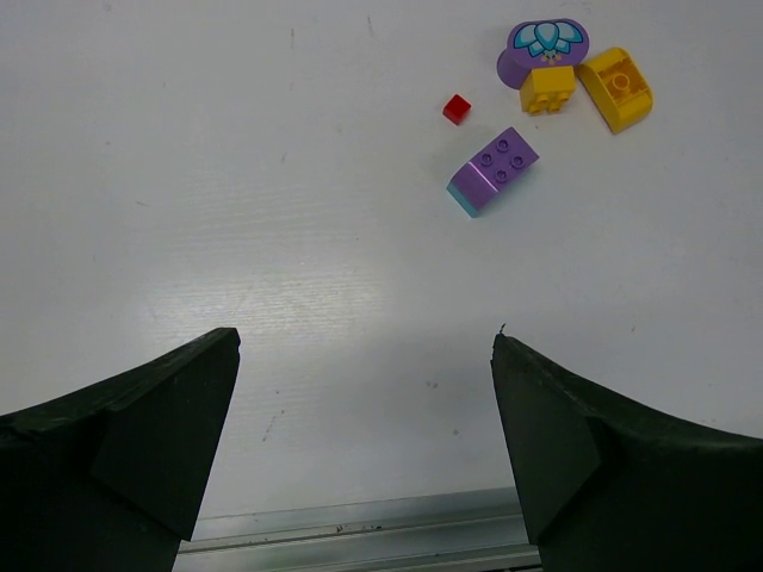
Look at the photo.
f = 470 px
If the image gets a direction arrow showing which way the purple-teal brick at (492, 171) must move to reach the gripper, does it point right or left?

Left.

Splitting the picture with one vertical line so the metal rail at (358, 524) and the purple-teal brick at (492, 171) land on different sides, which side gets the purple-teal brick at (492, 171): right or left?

Right.

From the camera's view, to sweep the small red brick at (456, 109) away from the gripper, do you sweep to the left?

No.

